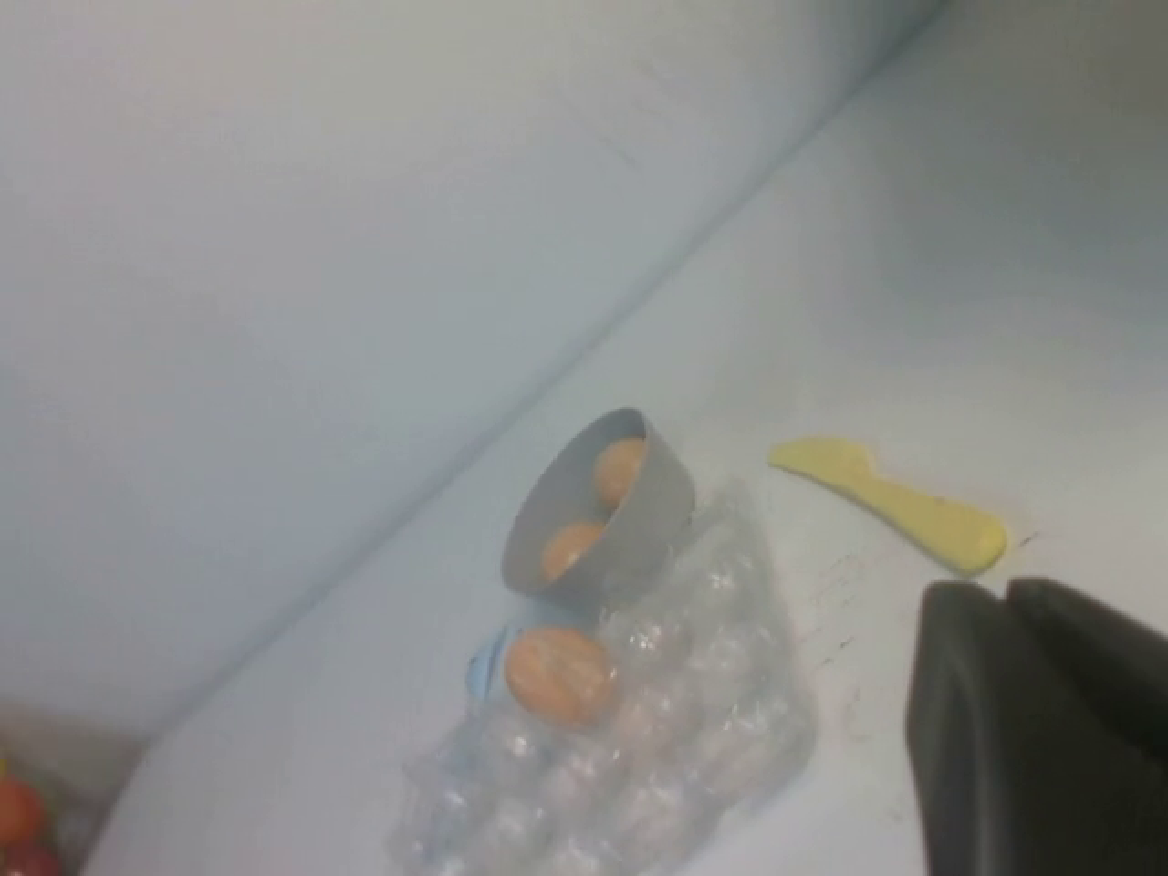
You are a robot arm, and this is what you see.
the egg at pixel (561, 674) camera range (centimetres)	53
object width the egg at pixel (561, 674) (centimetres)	5
